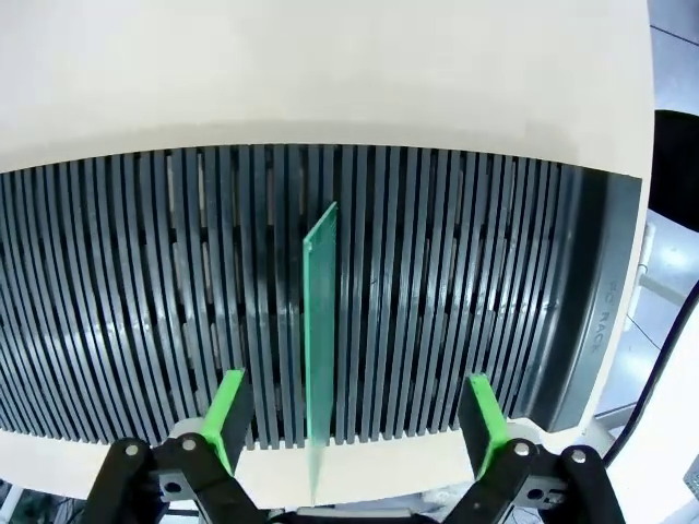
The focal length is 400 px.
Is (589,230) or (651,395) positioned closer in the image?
(589,230)

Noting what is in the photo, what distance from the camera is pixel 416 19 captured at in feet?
0.578

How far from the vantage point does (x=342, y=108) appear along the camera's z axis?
188 mm

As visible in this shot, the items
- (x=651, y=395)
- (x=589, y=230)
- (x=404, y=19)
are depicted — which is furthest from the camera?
(x=651, y=395)

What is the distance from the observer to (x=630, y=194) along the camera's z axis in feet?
0.595

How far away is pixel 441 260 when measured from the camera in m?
0.202

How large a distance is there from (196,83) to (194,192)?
5.8 cm

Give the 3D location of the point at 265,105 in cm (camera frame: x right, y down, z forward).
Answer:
(-4.1, -8.4, 18.1)

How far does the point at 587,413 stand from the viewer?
0.306 meters

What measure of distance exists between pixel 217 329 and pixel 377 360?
0.089 m

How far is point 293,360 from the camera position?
0.206 metres

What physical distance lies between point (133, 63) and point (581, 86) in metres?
0.266

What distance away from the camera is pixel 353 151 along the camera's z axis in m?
0.177

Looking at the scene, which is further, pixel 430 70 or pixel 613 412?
pixel 613 412

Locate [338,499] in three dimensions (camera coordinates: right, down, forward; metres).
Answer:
(-0.009, 0.183, 0.280)

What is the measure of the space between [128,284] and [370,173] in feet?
0.439

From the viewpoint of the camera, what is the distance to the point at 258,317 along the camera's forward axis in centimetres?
19.7

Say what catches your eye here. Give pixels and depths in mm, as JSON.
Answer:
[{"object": "rack", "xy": [469, 283], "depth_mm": 208}]
